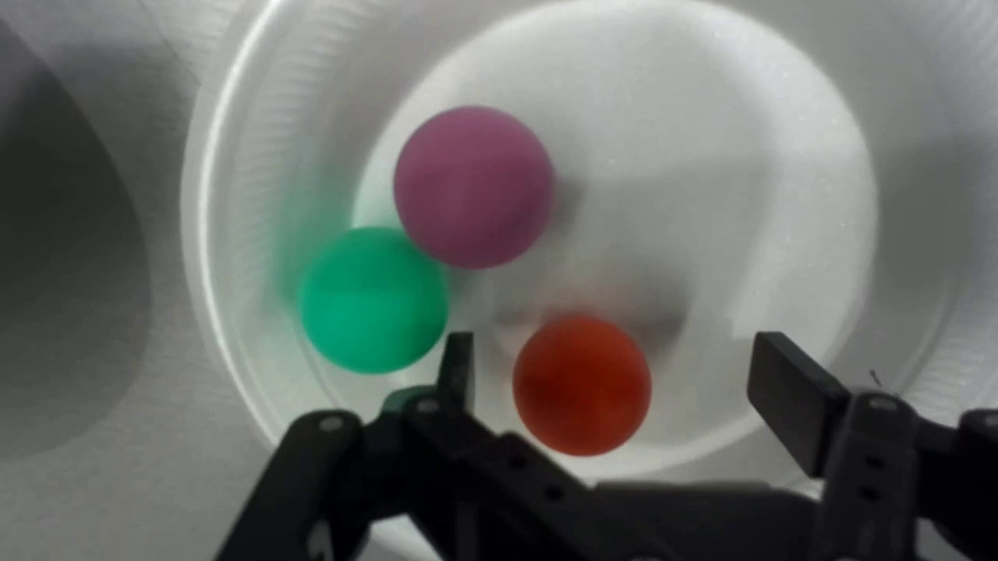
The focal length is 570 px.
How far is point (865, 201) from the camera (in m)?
0.170
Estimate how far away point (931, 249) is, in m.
0.168
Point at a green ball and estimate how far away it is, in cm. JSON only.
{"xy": [374, 299], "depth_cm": 14.8}
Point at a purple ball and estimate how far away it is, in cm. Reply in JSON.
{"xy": [474, 186], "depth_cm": 13.8}
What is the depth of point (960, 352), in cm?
17.1
